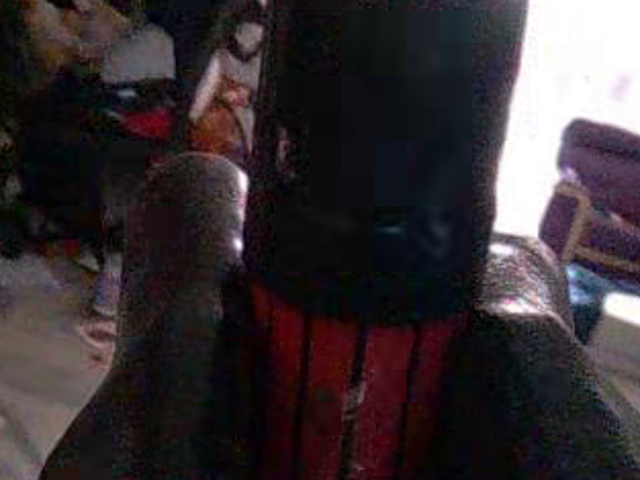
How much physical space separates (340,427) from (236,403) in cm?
1.2

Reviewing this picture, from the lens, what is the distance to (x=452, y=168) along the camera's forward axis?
71mm

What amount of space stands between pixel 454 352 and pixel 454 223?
0.014 m

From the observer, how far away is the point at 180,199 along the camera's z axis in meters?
0.098

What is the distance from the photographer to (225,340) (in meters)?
0.076

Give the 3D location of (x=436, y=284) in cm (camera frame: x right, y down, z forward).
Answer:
(1.0, 0.4, 7.4)

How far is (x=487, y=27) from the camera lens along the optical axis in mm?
67

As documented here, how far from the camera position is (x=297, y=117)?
0.070 meters

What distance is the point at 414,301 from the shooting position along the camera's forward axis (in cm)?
7.4

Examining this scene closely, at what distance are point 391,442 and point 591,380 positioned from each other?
19 mm

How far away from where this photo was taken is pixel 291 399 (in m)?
0.080

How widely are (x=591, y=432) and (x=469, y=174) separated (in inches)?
0.91

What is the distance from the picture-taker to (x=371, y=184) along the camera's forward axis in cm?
7.0

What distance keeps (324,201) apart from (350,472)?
28 millimetres

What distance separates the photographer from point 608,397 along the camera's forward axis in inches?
2.88

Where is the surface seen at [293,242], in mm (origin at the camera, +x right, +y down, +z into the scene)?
(-2, 0, 74)

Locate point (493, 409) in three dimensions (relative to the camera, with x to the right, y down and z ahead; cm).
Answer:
(1.5, 1.5, 7.3)
